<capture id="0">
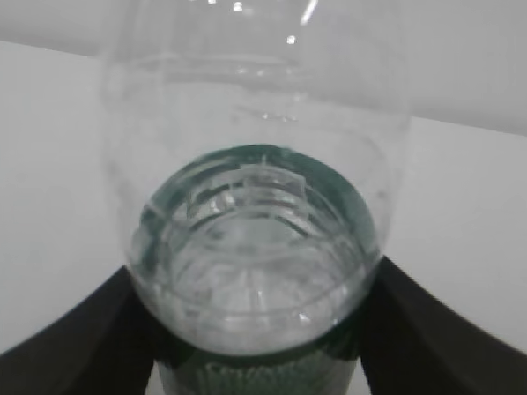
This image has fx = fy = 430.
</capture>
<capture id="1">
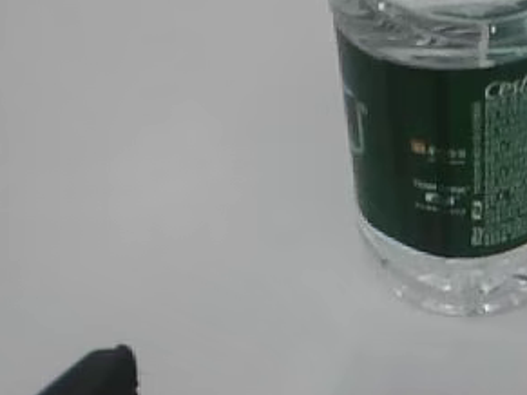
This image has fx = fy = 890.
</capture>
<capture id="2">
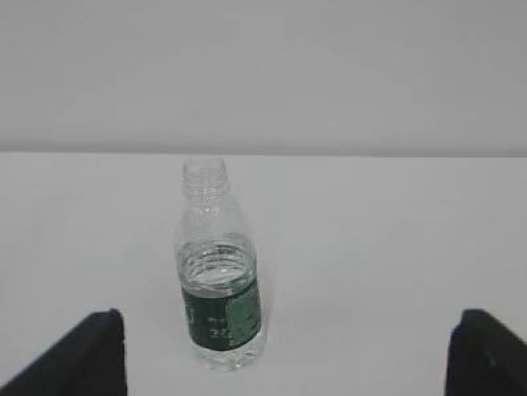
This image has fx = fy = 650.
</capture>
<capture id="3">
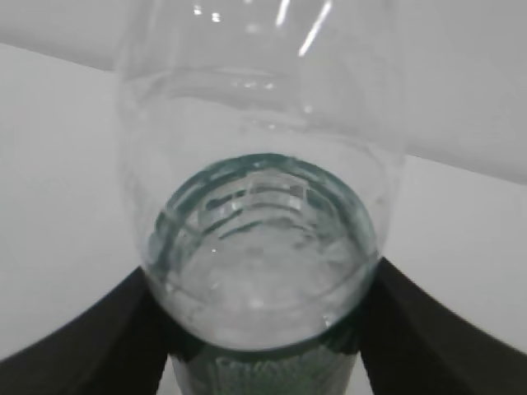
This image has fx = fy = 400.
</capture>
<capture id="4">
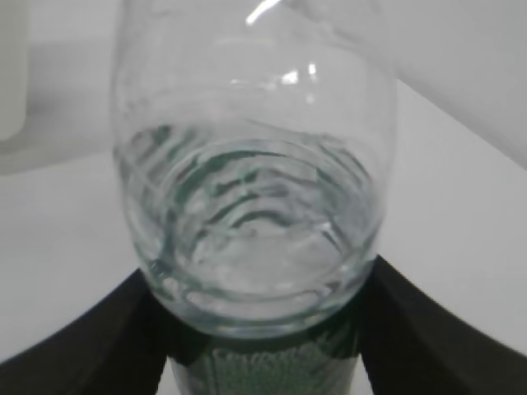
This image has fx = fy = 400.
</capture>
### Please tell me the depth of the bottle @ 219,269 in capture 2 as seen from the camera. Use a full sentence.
The estimated depth of the bottle @ 219,269 in capture 2 from the camera is 45.5 cm.

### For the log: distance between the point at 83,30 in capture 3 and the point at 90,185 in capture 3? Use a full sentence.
The distance of the point at 83,30 in capture 3 from the point at 90,185 in capture 3 is about 17.2 cm.

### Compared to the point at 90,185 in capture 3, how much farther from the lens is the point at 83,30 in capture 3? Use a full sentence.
Along the optical axis, the point at 83,30 in capture 3 is offset behind the point at 90,185 in capture 3 by 9.4 cm.

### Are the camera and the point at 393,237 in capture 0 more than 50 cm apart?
no

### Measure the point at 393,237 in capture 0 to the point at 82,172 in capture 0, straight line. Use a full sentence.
Going straight from the point at 393,237 in capture 0 to the point at 82,172 in capture 0 covers 16.4 cm.

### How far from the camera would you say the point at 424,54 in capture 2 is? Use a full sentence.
The depth of the point at 424,54 in capture 2 is 69.6 cm.

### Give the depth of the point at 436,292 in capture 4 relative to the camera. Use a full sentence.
The scene depth at the point at 436,292 in capture 4 is 26.0 cm.

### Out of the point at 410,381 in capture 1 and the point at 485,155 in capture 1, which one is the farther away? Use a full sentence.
Given the point at 410,381 in capture 1 and the point at 485,155 in capture 1, the farther one from the lens is the point at 410,381 in capture 1.

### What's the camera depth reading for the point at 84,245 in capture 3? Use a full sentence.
Seen from the camera, the point at 84,245 in capture 3 lies at a depth of 22.8 cm.

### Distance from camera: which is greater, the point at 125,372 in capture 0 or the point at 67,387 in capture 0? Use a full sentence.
For the point at 125,372 in capture 0 versus the point at 67,387 in capture 0, the deeper object is the point at 125,372 in capture 0.

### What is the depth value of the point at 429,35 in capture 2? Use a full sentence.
Judging by eye, the point at 429,35 in capture 2 is 68.2 cm from the camera.

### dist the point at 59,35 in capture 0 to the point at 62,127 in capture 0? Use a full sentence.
A string stretched from the point at 59,35 in capture 0 to the point at 62,127 in capture 0 would measure 12.5 cm.

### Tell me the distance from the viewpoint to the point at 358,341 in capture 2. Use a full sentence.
Measured from the camera, the point at 358,341 in capture 2 is 52.0 cm away.

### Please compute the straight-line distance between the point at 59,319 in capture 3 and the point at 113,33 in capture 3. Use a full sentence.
Taking depth into account, the point at 59,319 in capture 3 and the point at 113,33 in capture 3 are 25.3 cm apart.

